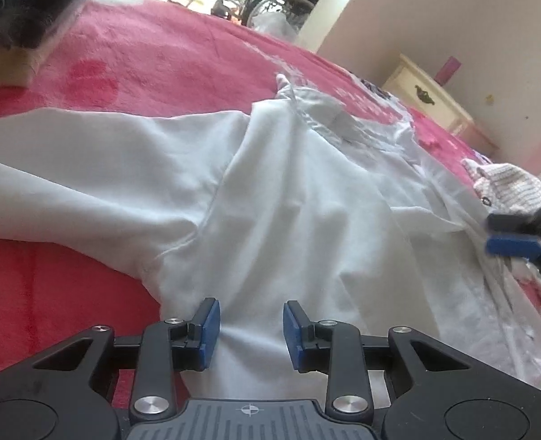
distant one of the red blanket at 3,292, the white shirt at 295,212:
the white shirt
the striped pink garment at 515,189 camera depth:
61.7 cm
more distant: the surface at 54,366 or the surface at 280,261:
the surface at 280,261
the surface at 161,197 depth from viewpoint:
18.5 cm
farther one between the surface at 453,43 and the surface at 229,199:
the surface at 453,43
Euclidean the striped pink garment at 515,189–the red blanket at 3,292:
85.5 cm
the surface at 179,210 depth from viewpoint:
18.3 cm
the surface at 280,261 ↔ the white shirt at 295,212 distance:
4.3 cm
